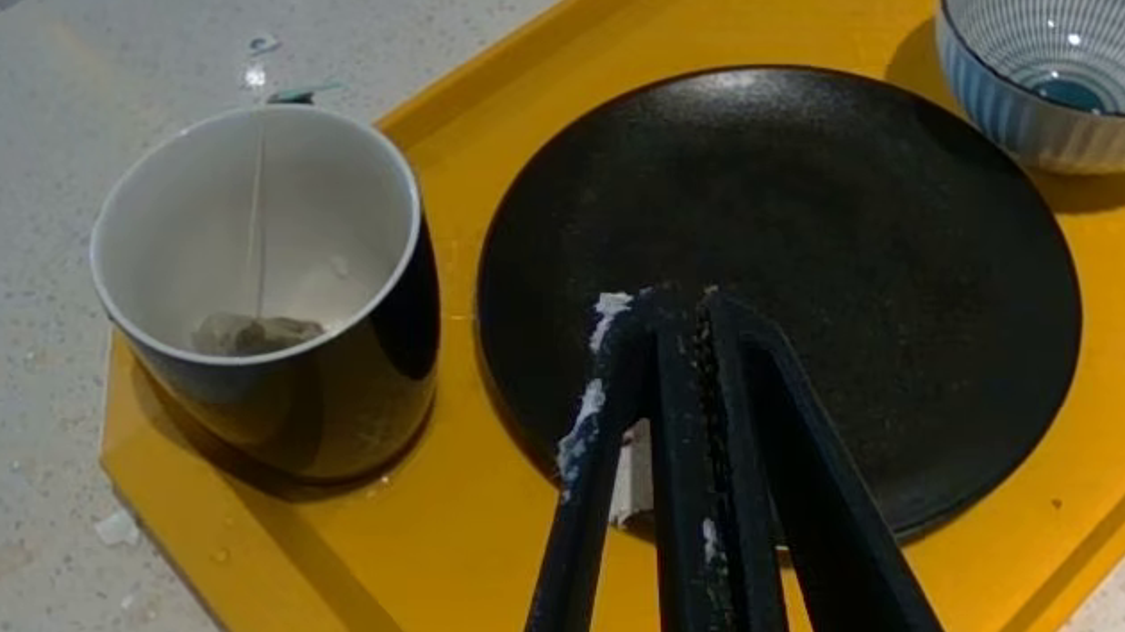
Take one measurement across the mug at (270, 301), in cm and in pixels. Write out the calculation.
Real size ≈ 11.0 cm
Edge pixels: (230, 113), (310, 481)
Size in the image = sqrt((310 - 230)^2 + (481 - 113)^2) = 377 px
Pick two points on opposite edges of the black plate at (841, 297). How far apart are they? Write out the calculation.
Real size ≈ 20.3 cm
Edge pixels: (490, 230), (1079, 343)
Size in the image = sqrt((1079 - 490)^2 + (343 - 230)^2) = 600 px
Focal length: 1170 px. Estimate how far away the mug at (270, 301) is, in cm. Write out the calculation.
Depth = focal length * real size / size in the image = 1170 * 11.0 / 377 = 34.1 cm
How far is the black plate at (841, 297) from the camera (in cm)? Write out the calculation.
Depth = focal length * real size / size in the image = 1170 * 20.3 / 600 = 39.6 cm
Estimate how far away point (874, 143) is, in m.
0.43
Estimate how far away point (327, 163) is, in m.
0.34
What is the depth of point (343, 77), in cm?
48.8
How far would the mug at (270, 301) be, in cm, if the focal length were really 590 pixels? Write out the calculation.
Depth = focal length * real size / size in the image = 590 * 11.0 / 377 = 17.2 cm
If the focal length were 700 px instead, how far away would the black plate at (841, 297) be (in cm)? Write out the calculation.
Depth = focal length * real size / size in the image = 700 * 20.3 / 600 = 23.7 cm
